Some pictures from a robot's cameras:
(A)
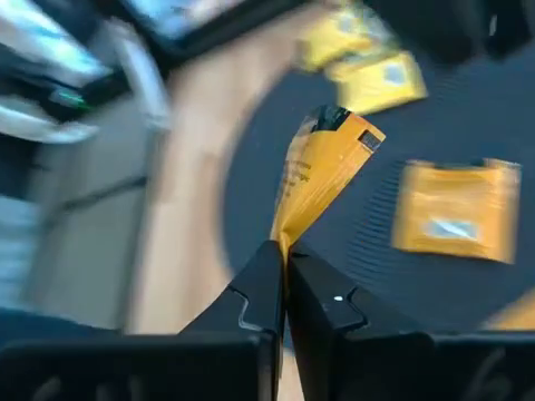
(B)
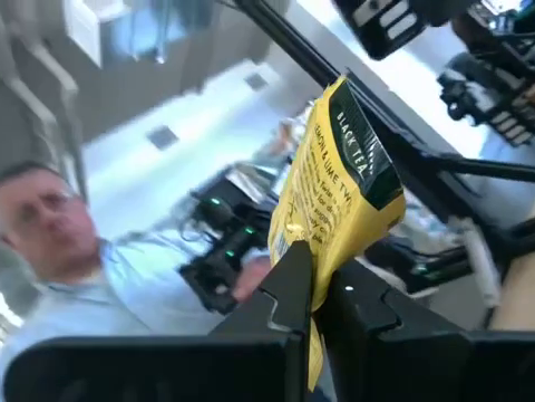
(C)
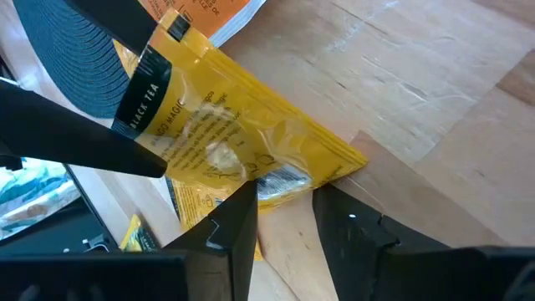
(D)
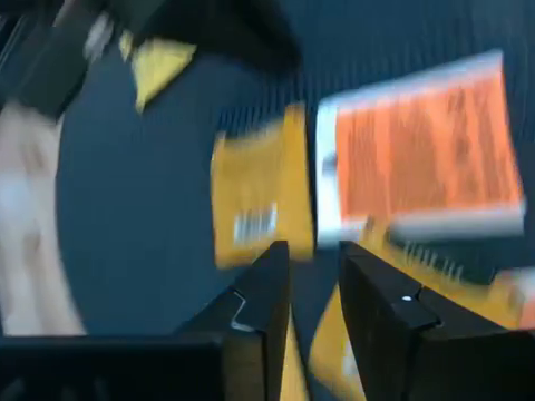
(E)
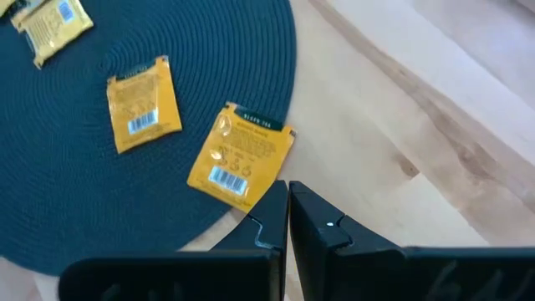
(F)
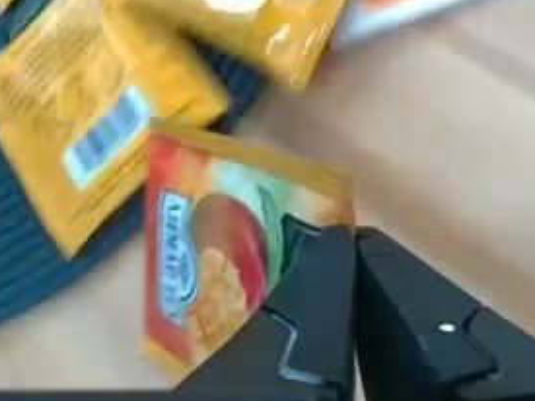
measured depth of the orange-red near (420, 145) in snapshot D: 14.9 cm
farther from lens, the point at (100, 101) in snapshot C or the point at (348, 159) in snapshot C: The point at (100, 101) in snapshot C
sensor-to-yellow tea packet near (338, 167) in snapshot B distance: 9.2 cm
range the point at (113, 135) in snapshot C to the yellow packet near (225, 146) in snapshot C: 3.5 cm
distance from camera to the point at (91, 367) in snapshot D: 3.4 cm
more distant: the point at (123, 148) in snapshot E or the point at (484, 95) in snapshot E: The point at (123, 148) in snapshot E
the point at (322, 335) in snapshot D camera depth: 16.4 cm
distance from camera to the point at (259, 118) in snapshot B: 414.6 cm
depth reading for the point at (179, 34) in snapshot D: 15.4 cm
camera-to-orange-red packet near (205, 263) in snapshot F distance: 13.5 cm
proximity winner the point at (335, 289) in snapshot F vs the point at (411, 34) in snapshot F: The point at (335, 289) in snapshot F
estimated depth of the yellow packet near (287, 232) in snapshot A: 9.7 cm
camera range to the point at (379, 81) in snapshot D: 16.7 cm
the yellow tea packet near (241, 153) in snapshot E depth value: 21.4 cm
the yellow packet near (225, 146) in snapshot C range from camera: 9.3 cm
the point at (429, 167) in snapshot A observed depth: 28.4 cm
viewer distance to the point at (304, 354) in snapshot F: 6.5 cm
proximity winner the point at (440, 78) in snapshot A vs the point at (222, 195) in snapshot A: The point at (440, 78) in snapshot A
